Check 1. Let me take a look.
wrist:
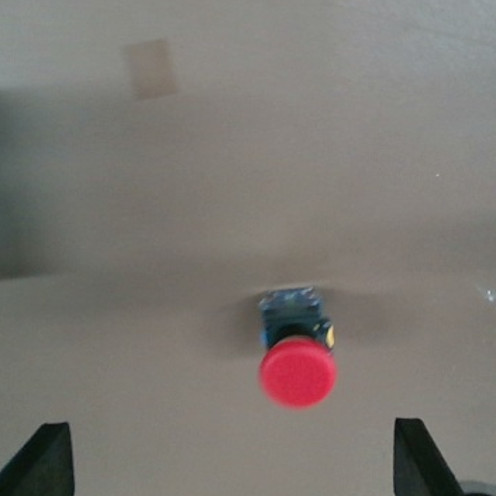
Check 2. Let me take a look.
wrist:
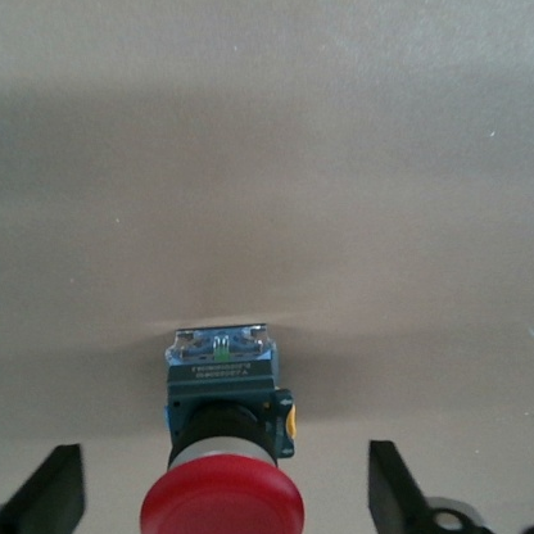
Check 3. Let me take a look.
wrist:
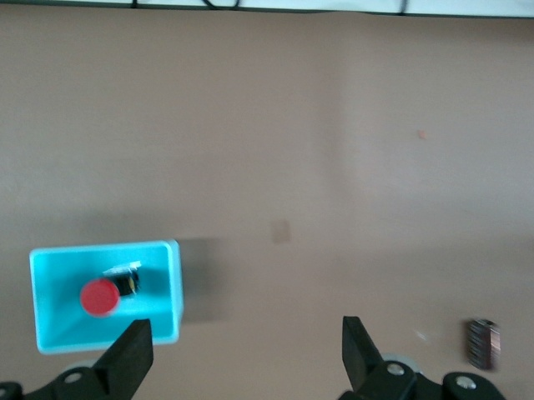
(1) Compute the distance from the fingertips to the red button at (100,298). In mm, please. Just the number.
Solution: 236
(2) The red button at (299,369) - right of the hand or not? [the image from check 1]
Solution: yes
